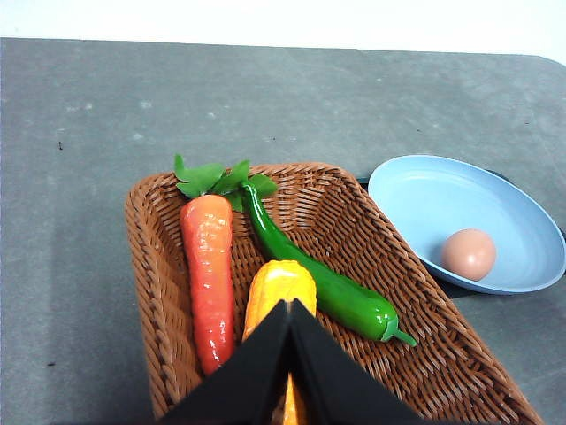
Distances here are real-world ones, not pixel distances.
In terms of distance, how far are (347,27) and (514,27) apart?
0.443m

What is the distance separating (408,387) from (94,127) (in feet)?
1.372

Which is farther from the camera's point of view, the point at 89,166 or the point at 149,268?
the point at 89,166

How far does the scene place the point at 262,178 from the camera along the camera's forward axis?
340 millimetres

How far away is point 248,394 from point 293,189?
30.0cm

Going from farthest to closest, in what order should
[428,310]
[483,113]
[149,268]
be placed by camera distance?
[483,113] > [428,310] > [149,268]

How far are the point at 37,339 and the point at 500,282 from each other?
0.384m

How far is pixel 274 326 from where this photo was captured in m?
0.105

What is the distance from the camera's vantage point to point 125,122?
0.481 meters

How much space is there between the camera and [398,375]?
286mm

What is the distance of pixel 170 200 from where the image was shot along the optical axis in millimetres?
322

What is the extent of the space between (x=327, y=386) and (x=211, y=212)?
0.228 metres

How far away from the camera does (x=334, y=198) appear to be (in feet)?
1.217

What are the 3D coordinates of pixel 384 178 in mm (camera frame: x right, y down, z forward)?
(105, -39, 471)

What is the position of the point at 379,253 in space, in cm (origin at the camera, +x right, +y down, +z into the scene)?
(6.9, 3.3, 32.3)

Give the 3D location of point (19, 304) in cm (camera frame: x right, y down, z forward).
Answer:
(-19.7, 6.6, 29.0)

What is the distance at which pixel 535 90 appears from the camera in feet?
2.722

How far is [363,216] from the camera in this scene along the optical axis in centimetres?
34.3

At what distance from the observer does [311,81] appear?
2.178ft

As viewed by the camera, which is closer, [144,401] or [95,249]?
[144,401]

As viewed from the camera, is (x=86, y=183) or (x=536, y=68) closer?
(x=86, y=183)

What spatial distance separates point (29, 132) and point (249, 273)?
0.988 feet

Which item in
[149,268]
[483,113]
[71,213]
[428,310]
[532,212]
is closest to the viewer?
[149,268]
